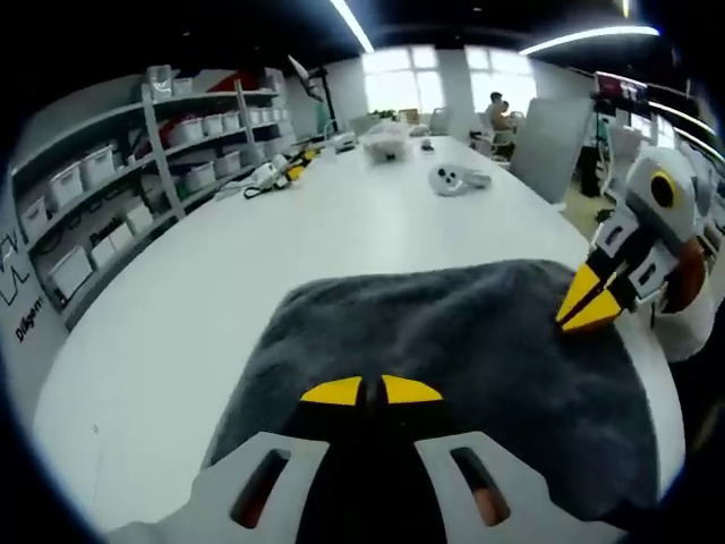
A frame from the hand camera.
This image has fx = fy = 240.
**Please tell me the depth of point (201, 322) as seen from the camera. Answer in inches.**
9.2 in or so.

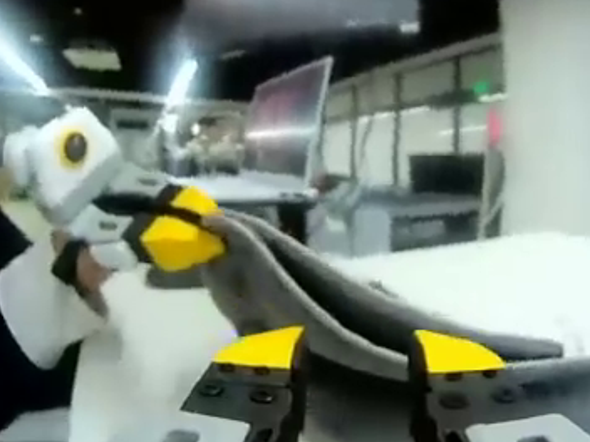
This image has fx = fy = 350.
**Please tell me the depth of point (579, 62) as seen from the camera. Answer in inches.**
72.3 in or so.

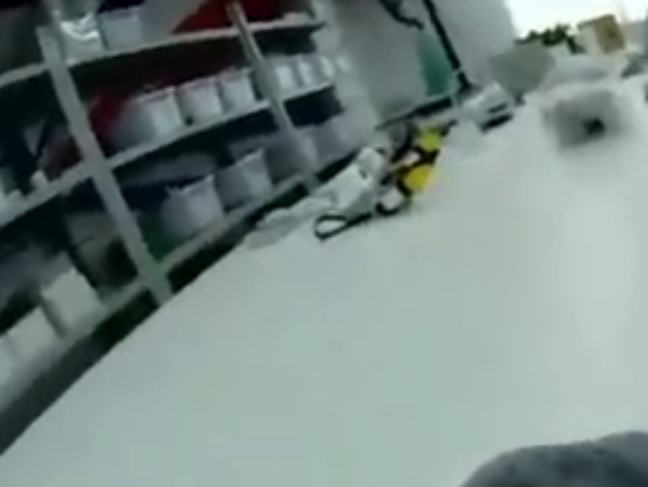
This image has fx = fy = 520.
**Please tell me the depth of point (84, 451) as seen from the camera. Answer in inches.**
20.3 in or so.

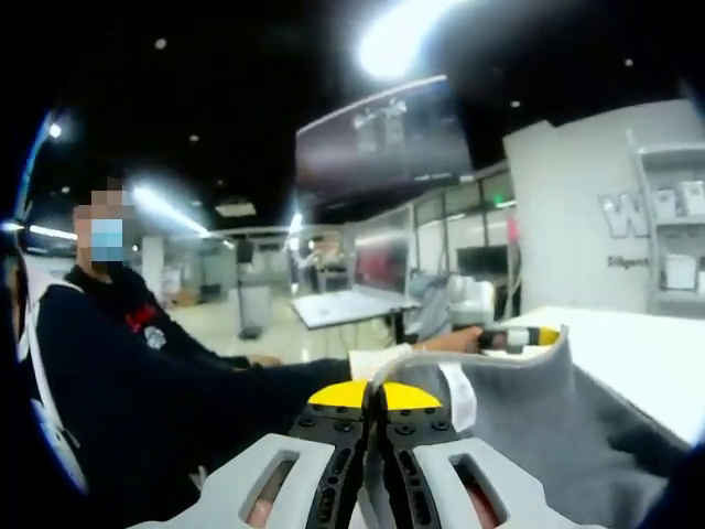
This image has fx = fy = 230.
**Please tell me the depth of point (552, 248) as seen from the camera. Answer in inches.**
76.4 in or so.

